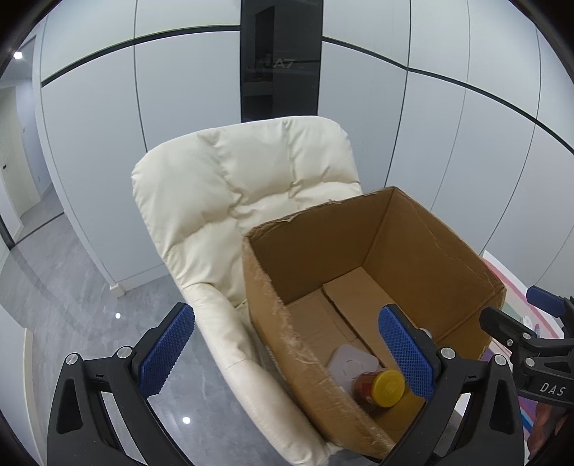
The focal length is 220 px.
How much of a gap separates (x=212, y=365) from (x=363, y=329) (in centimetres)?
60.4

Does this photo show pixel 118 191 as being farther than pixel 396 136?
No

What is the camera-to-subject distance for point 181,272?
331 millimetres

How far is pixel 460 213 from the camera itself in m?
1.066

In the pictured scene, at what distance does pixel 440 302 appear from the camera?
0.326 m

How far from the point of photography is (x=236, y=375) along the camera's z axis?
221mm

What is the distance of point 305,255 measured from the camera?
0.336 metres

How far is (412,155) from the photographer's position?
124.3 cm

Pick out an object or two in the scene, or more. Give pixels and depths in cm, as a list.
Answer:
- open cardboard box [273, 308]: 18.9 cm
- cream chair [229, 193]: 41.2 cm
- yellow-lidded jar [384, 386]: 22.7 cm

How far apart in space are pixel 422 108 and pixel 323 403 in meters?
1.571

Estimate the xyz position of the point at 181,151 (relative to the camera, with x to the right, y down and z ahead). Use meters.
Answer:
(-0.181, -0.159, 0.331)

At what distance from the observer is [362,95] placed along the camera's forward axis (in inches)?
37.08

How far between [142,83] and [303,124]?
1.859 feet

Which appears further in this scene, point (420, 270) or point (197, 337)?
point (197, 337)

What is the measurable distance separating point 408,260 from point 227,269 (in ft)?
1.119

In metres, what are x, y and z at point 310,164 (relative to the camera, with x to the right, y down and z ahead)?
(0.058, -0.181, 0.486)

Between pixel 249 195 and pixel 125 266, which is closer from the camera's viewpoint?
pixel 249 195

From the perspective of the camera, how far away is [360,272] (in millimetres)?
484
